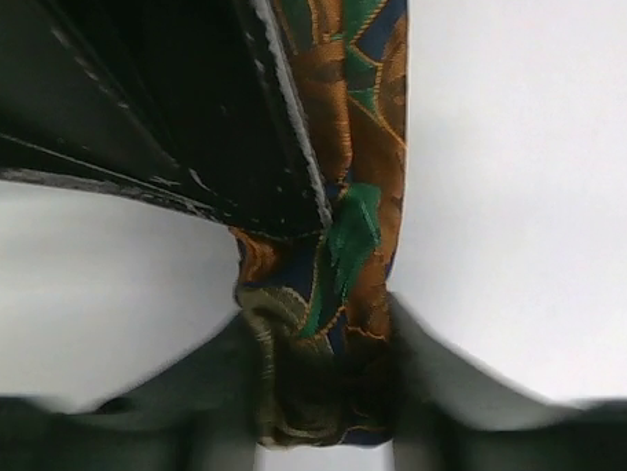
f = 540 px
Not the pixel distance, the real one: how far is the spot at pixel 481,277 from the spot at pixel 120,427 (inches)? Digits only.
4.3
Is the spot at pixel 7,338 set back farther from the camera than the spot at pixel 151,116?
Yep
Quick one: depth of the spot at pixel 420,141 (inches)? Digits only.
5.2
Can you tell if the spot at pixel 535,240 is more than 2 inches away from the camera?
Yep
